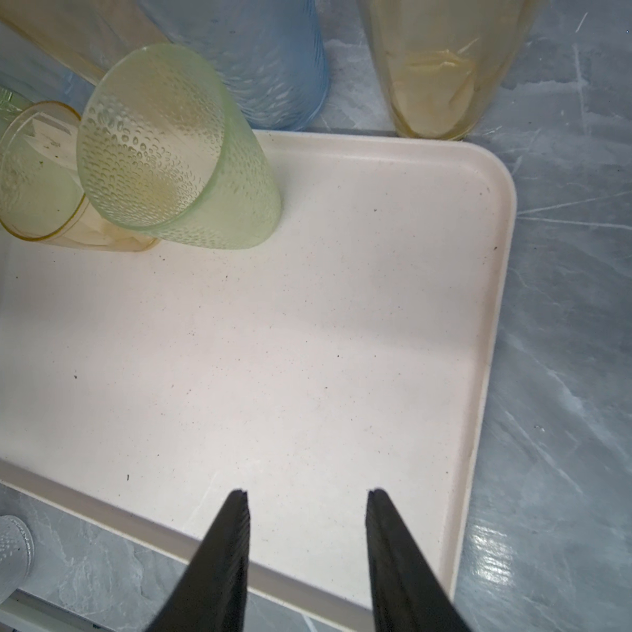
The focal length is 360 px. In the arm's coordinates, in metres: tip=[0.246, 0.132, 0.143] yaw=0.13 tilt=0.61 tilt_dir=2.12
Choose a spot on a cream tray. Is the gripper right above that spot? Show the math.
Cream tray: pixel (257, 356)
Spot straight below the gripper: (367, 411)
Offset right in the image ≈ -0.073 m
Offset up in the image ≈ 0.031 m
Image right, in the arm's axes = (cos(yaw), sin(yaw)) = (cos(0.13), sin(0.13)) = (0.992, 0.130)
Image up, in the arm's axes = (-sin(yaw), cos(yaw)) = (-0.130, 0.992)
Move = offset right × image right + offset up × image up = -0.073 × (0.992, 0.130) + 0.031 × (-0.130, 0.992) = (-0.076, 0.021) m
Goal = tip + move = (0.246, 0.132) + (-0.076, 0.021) = (0.170, 0.153) m
Length of the move = √((-0.076)² + 0.021²) = 0.079 m
Lined up (within 0.02 m)? 0.079 ≥ 0.02, so no
